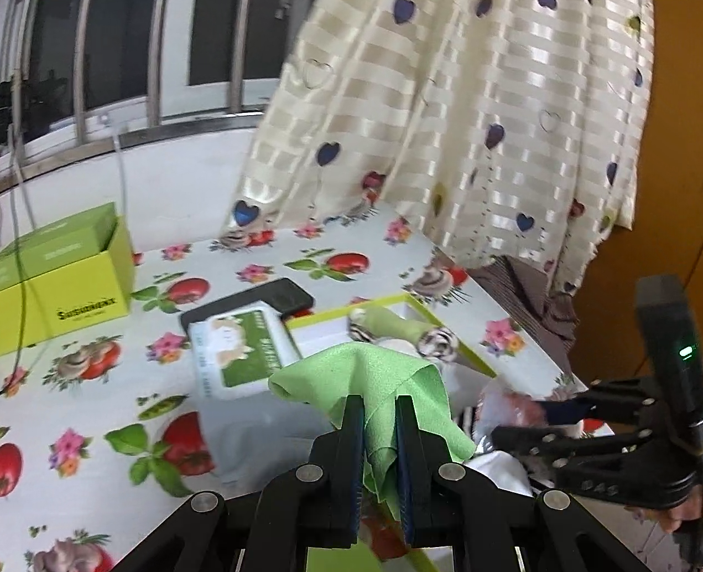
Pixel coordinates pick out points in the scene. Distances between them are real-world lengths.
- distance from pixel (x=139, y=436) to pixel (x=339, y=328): 24 cm
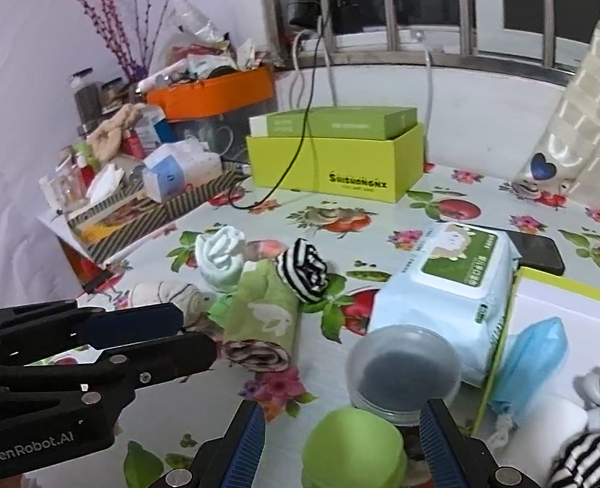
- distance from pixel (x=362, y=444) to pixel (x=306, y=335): 16 cm
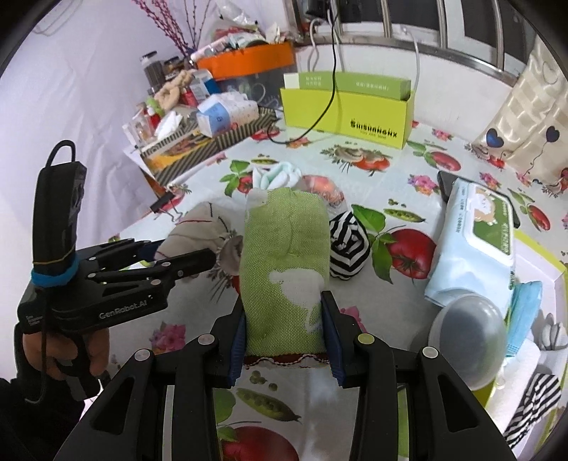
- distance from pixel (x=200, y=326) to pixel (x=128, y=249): 10 cm
